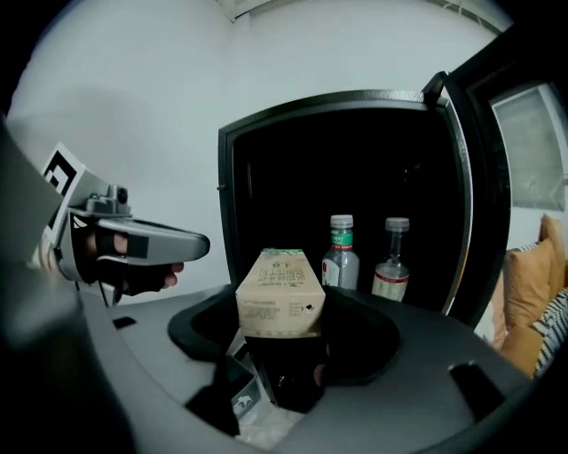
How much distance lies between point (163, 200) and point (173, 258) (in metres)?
0.440

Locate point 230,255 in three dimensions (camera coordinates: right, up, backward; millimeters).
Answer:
(-93, -58, -222)

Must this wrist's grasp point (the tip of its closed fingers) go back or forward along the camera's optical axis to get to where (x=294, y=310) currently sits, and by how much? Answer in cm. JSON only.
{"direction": "back", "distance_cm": 3.3}

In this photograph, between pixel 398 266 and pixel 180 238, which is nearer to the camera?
pixel 180 238

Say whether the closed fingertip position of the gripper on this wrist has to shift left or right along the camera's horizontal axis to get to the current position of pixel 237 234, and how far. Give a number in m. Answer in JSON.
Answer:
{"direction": "left", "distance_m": 0.068}

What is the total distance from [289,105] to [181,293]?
2.156ft

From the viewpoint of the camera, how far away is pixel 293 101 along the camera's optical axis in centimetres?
15.1

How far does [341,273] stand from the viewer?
0.217 meters

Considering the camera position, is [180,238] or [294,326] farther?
[180,238]

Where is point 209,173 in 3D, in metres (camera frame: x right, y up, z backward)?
(-0.344, 0.231, -0.560)

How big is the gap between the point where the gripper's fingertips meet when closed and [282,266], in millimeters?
18

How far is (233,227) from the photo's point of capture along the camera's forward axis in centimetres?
21.0

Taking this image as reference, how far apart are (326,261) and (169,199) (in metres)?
0.542

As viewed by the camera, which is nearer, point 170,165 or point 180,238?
point 180,238

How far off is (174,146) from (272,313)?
2.061ft

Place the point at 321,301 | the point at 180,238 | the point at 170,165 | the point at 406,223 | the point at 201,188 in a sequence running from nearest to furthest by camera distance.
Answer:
the point at 321,301, the point at 180,238, the point at 406,223, the point at 170,165, the point at 201,188

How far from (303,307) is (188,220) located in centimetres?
56.2

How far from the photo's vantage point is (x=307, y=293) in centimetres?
7.3

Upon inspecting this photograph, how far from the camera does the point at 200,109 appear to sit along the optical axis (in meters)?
0.459

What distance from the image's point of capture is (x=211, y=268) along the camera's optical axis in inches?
21.88

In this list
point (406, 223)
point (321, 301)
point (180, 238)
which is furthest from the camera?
point (406, 223)

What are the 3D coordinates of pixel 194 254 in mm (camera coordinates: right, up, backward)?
(-87, -32, -116)

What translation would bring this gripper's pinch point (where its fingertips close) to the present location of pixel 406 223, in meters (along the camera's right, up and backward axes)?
(0.200, 0.051, -0.061)

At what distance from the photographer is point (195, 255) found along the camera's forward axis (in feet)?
0.382

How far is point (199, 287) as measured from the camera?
0.486 m

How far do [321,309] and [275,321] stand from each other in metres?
0.030

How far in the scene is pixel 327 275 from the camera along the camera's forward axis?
24.0 centimetres
